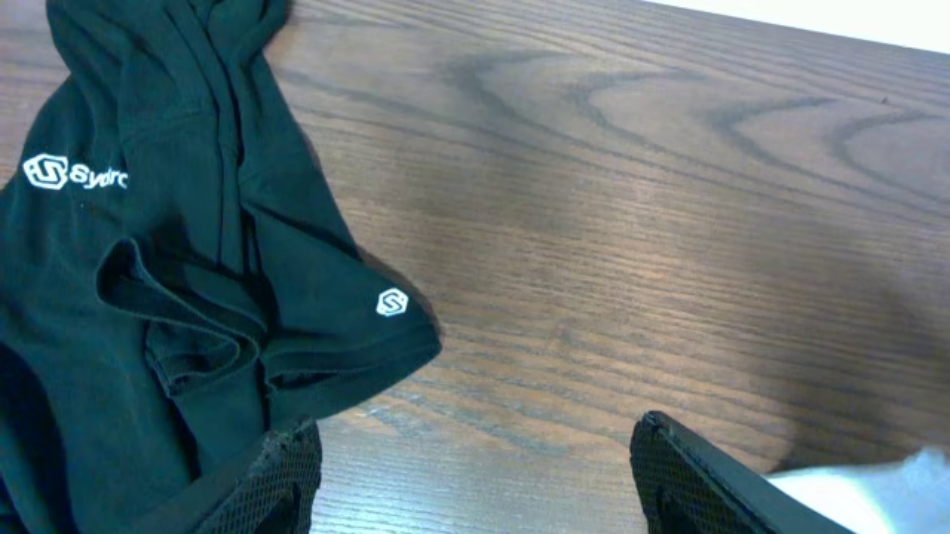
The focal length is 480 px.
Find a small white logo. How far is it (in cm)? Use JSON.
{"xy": [48, 169], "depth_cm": 29.0}
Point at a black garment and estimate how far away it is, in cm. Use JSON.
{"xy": [202, 321], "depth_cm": 25.4}
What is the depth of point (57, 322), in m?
0.27
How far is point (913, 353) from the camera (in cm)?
32.9
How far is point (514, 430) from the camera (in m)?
0.29
